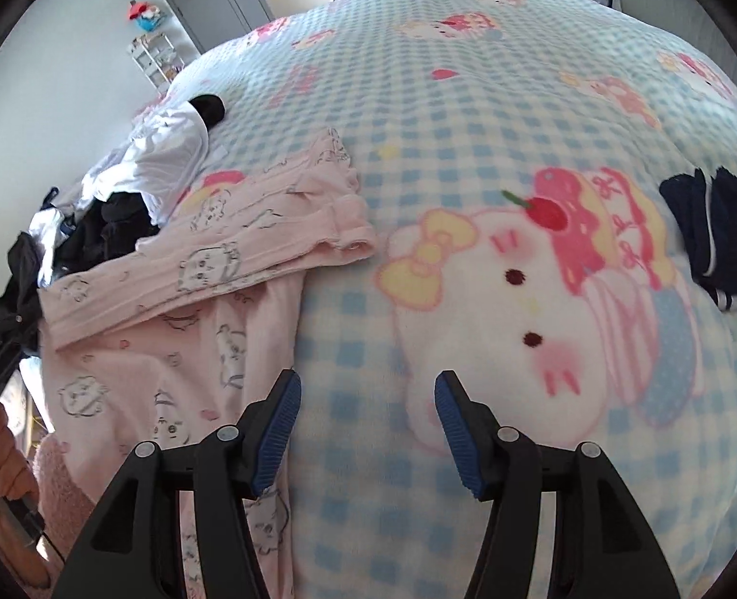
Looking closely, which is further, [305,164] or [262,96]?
[262,96]

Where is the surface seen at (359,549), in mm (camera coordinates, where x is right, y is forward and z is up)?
(-4, 101, -116)

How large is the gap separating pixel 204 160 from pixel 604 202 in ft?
1.512

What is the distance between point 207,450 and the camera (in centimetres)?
6.3

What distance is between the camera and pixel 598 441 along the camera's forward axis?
92 millimetres

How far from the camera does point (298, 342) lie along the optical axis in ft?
0.517

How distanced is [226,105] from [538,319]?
2.073ft

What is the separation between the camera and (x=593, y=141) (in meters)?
0.182

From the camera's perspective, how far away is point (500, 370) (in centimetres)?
12.7

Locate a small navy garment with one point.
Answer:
(710, 237)

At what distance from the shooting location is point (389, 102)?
27.9cm

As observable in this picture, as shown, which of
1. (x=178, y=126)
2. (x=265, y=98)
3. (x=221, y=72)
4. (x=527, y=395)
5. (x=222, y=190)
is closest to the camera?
(x=527, y=395)

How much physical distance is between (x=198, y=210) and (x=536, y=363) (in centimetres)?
32.6

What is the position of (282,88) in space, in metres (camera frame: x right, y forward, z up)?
(-0.145, 0.398, 0.361)

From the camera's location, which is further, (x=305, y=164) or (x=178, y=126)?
(x=178, y=126)

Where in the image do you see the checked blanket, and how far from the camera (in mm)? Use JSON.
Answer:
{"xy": [463, 131], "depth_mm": 220}

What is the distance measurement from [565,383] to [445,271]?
8.7cm

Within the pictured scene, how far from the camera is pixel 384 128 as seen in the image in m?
0.253

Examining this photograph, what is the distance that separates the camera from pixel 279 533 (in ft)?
0.354
